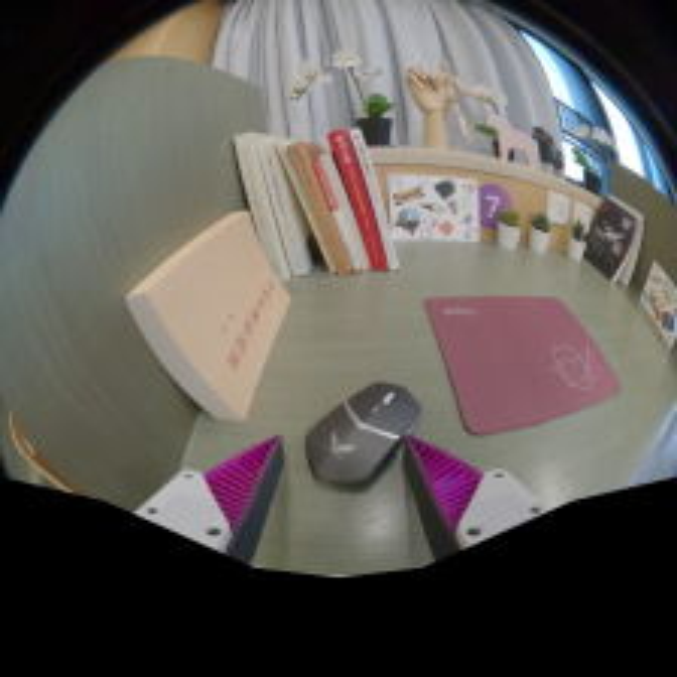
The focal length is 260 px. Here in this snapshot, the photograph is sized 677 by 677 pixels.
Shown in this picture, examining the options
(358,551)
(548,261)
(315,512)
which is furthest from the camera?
(548,261)

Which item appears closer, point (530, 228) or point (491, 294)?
point (491, 294)

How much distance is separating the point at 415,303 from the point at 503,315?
0.13 metres

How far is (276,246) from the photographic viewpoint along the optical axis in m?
0.41

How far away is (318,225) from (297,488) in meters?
0.36

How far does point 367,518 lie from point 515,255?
1.893ft

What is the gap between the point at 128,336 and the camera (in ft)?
0.50

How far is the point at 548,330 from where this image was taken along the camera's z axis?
27.6cm

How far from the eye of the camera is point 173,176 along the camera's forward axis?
18.3 cm

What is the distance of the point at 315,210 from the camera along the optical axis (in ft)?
1.22

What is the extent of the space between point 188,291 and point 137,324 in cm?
5.3

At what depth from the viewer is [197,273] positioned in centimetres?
20.8

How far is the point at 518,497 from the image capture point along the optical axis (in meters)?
0.07

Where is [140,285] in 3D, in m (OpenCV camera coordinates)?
(-0.153, -0.040, 0.158)

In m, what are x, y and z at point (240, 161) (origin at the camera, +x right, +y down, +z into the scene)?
(-0.147, -0.262, 0.308)

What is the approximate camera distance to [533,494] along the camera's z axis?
5.43 inches

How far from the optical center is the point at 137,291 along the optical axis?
149 millimetres

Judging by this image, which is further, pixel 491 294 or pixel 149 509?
pixel 491 294

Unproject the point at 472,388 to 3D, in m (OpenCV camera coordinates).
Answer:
(0.131, 0.050, 0.232)

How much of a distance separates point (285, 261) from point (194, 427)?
0.31 m

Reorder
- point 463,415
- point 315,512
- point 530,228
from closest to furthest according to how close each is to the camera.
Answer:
point 315,512
point 463,415
point 530,228

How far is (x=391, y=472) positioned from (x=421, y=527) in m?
0.05

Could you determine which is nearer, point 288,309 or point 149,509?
point 149,509
